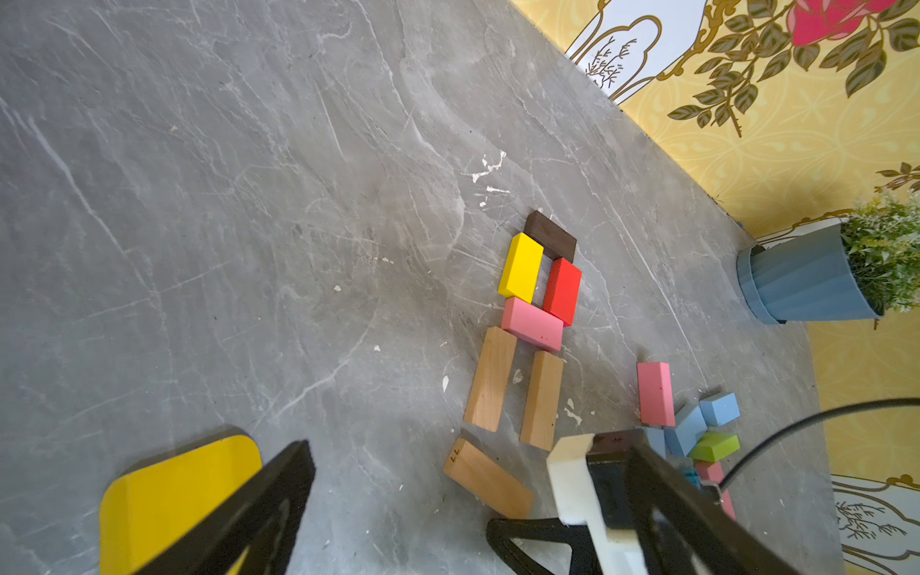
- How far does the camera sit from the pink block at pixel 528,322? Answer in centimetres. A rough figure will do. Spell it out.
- twenty-nine centimetres
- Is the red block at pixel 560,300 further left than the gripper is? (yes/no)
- no
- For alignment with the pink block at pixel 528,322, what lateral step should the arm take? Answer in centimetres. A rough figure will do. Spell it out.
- six centimetres to the right
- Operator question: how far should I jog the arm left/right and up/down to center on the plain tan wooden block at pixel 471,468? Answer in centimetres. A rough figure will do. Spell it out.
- one centimetre to the right and fourteen centimetres down
